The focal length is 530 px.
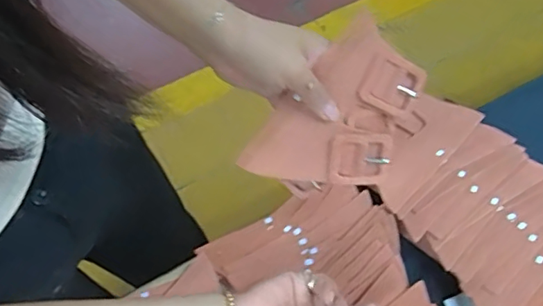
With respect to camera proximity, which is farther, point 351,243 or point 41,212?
point 351,243

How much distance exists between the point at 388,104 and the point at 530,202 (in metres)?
0.231

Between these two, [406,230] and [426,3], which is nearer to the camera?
[406,230]

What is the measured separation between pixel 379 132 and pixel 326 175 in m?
0.058

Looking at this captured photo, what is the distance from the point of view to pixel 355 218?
55.8 cm

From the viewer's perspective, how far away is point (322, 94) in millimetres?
428

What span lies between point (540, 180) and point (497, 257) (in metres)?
0.105

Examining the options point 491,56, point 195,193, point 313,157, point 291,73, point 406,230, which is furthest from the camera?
point 491,56

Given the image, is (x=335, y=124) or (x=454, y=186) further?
(x=454, y=186)

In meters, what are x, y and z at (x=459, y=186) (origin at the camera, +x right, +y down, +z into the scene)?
(0.201, 0.035, 0.558)

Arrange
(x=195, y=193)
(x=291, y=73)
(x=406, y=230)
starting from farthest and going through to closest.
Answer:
(x=195, y=193) → (x=406, y=230) → (x=291, y=73)

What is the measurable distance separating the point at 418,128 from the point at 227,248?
0.254 meters

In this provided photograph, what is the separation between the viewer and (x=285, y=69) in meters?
0.404

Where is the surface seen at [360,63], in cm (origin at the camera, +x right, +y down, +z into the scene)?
(7.4, -7.4, 43.3)

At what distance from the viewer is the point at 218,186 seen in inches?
57.70

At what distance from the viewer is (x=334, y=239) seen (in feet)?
1.838

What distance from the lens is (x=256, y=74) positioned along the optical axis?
0.411m

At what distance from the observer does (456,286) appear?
21.39 inches

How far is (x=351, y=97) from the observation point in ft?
1.441

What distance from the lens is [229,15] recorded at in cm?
39.8

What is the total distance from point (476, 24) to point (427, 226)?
1413 mm

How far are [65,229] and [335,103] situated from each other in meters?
0.260

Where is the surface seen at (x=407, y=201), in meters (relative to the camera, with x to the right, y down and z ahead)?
(0.143, 0.051, 0.550)
